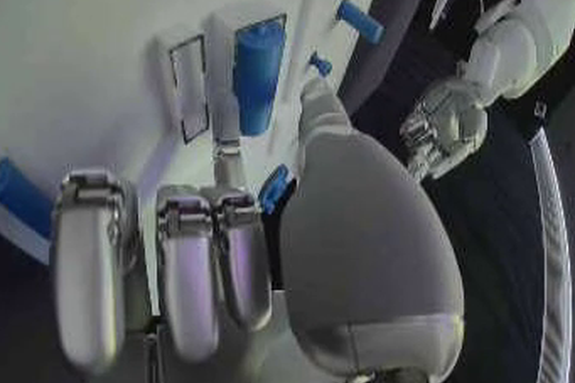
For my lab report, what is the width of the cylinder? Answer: 2.5 centimetres
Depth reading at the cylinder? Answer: 12.4 centimetres
